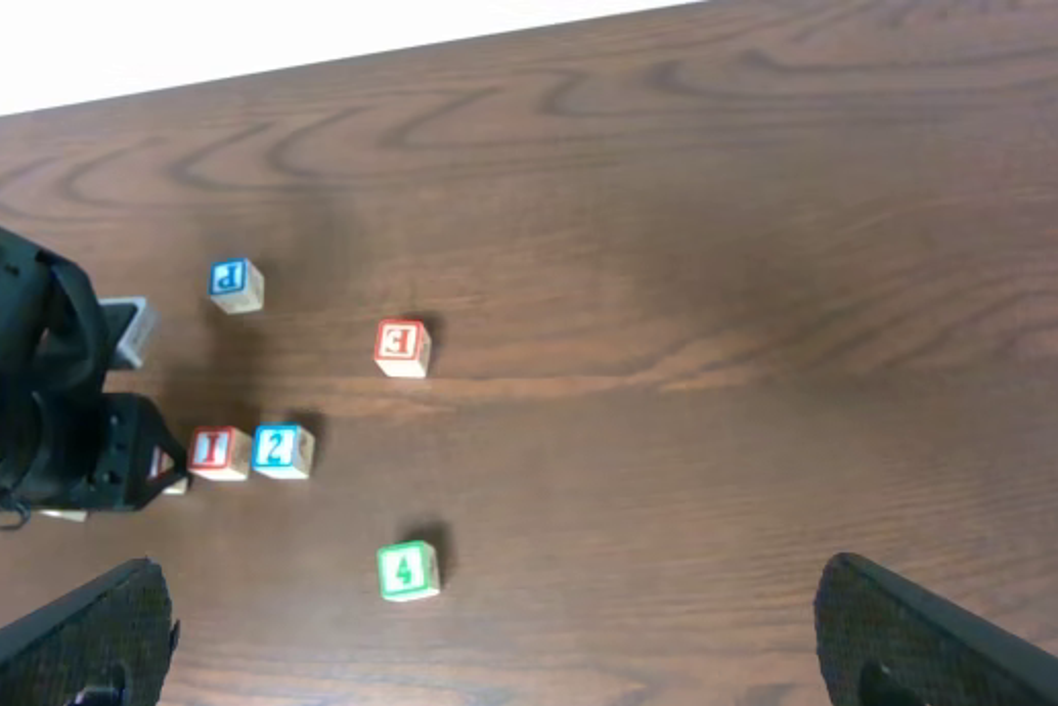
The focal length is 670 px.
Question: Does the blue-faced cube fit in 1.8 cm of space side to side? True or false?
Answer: False

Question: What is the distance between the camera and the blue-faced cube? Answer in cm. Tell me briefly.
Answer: In camera coordinates, the blue-faced cube has a depth of 49.6 cm.

